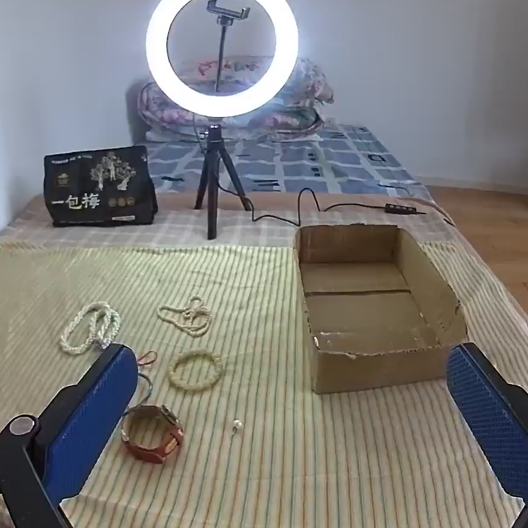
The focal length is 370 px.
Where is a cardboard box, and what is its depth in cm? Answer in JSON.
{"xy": [384, 320], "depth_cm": 44.2}
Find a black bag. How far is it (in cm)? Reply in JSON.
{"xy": [107, 188], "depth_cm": 64.4}
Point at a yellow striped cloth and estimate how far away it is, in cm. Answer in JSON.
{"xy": [371, 499], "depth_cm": 24.2}
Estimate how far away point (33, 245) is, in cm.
56.5
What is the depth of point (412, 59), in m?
1.63
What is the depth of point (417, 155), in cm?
187.8
